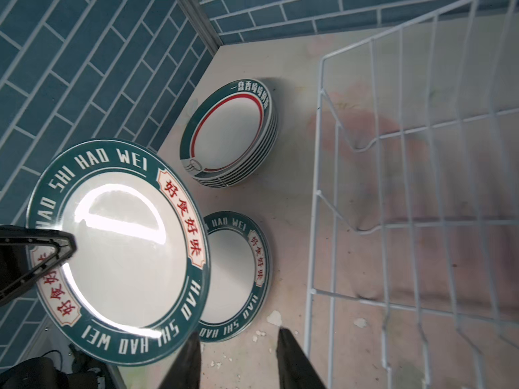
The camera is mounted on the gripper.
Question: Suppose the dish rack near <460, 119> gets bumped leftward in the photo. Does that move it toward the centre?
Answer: yes

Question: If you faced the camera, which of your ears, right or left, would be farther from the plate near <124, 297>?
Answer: left

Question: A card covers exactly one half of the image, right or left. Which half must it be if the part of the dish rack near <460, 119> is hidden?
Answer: right

